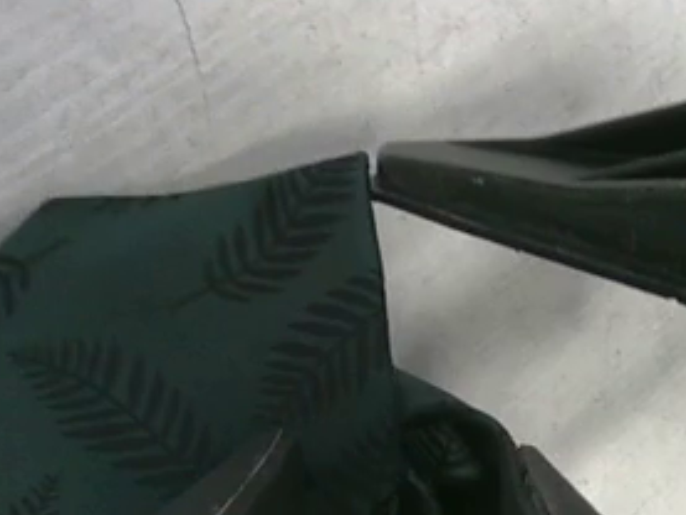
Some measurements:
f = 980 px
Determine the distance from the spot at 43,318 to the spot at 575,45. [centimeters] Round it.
Approx. 14 cm
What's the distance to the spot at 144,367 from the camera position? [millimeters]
Approx. 164 mm
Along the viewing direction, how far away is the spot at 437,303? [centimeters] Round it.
Approx. 23 cm
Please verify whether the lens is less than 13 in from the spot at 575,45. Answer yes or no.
Yes
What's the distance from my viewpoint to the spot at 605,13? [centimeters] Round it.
Approx. 23 cm
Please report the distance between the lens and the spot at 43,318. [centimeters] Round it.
Approx. 17 cm
